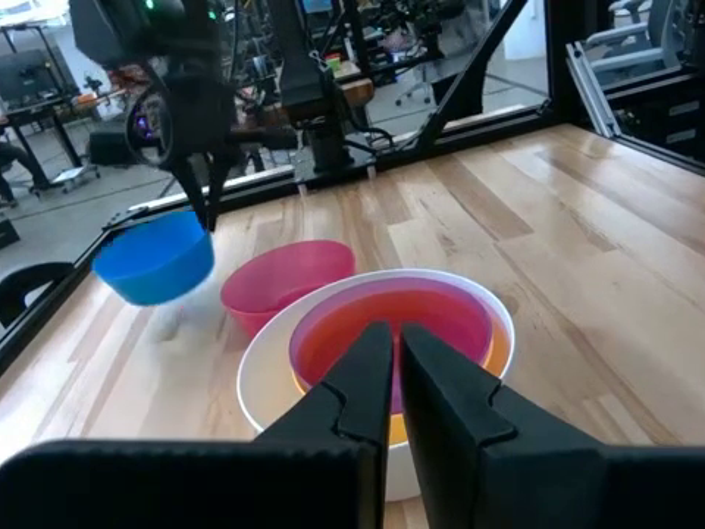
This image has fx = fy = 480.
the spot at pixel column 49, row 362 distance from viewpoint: 19.8 in
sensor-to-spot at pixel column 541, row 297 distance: 14.7 in
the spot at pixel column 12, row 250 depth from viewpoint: 119.9 in
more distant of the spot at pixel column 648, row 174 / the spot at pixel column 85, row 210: the spot at pixel column 85, row 210
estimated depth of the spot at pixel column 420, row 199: 24.9 in
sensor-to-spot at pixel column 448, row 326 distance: 11.6 in
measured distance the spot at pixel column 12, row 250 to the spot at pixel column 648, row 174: 140.6 in
